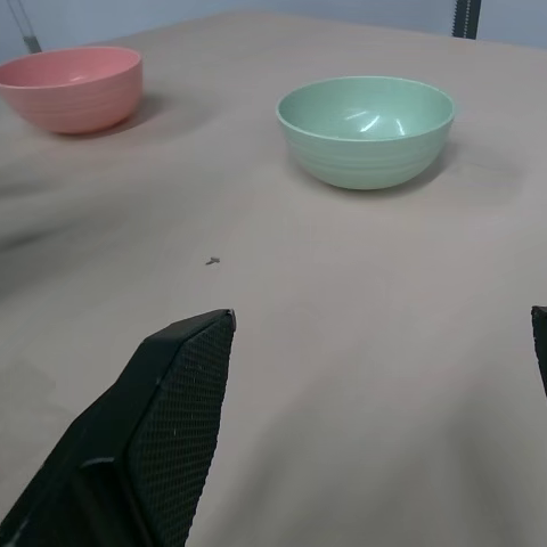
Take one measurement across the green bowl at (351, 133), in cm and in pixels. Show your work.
Actual span ≈ 11.1 cm
Endpoints: (284, 133), (448, 133)
Span in pixels = 448 − 284 = 164 px
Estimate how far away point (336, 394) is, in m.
0.201
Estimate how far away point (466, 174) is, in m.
0.357
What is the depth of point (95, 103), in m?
0.395
